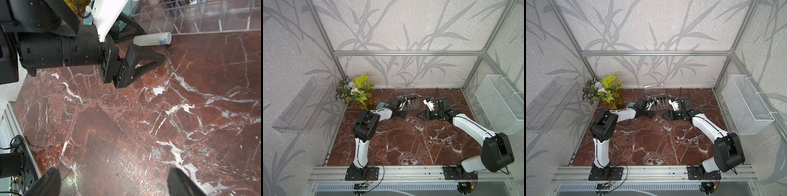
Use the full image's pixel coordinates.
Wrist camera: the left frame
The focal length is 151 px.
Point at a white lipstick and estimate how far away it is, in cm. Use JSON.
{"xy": [153, 38], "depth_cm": 26.6}
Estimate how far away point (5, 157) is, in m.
0.444
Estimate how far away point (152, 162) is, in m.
0.240
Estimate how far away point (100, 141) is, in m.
0.314
